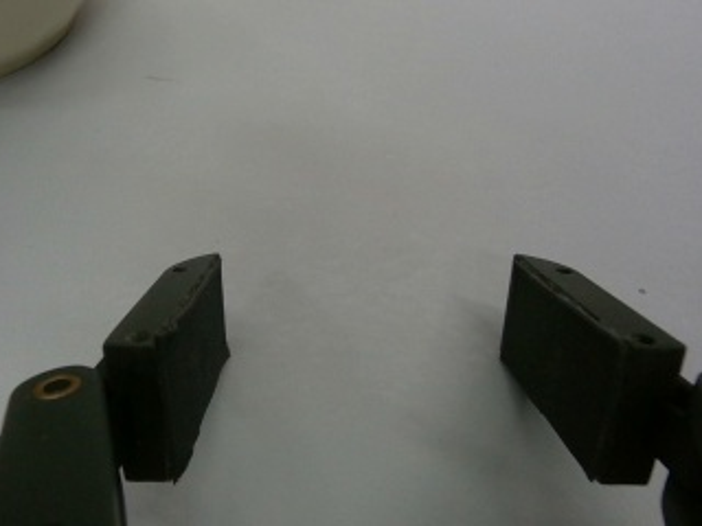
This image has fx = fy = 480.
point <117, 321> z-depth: 11 cm
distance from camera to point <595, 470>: 7 cm
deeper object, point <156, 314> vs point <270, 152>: point <270, 152>
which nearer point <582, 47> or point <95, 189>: point <95, 189>
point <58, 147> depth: 13 cm
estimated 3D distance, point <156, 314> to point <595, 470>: 7 cm
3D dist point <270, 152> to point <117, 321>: 6 cm
